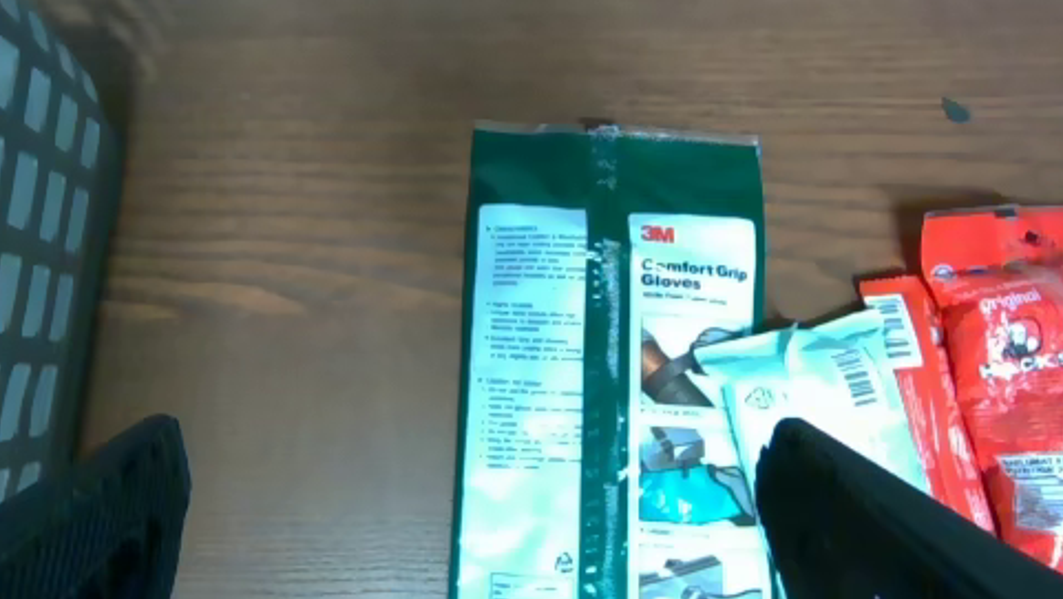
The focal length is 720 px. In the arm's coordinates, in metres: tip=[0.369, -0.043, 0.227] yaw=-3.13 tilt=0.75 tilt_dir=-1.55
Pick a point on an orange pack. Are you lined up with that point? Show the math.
Orange pack: pixel (1048, 284)
Spot straight below the gripper: (464, 430)
Offset right in the image ≈ 0.248 m
Offset up in the image ≈ 0.062 m
Image right, in the arm's axes = (cos(yaw), sin(yaw)) = (cos(-3.13), sin(-3.13)) = (-1.000, -0.012)
Image up, in the arm's axes = (-sin(yaw), cos(yaw)) = (0.012, -1.000)
Move = offset right · image right + offset up · image up = 0.248 · (-1.000, -0.012) + 0.062 · (0.012, -1.000) = (-0.247, -0.065) m
New position = tip + move = (0.369, -0.043) + (-0.247, -0.065) = (0.122, -0.108) m
Length of the move = √((-0.247)² + (-0.065)²) = 0.255 m
Lined up (within 0.02 m)? 0.255 ≥ 0.02, so no
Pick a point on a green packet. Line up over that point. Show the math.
Green packet: pixel (617, 237)
Spot straight below the gripper: (464, 430)
Offset right in the image ≈ 0.070 m
Offset up in the image ≈ 0.086 m
Image right, in the arm's axes = (cos(yaw), sin(yaw)) = (cos(-3.13), sin(-3.13)) = (-1.000, -0.012)
Image up, in the arm's axes = (-sin(yaw), cos(yaw)) = (0.012, -1.000)
Move = offset right · image right + offset up · image up = 0.070 · (-1.000, -0.012) + 0.086 · (0.012, -1.000) = (-0.069, -0.087) m
New position = tip + move = (0.369, -0.043) + (-0.069, -0.087) = (0.300, -0.130) m
Length of the move = √((-0.069)² + (-0.087)²) = 0.111 m
Lined up before the move (within 0.02 m)? 0.111 ≥ 0.02, so no
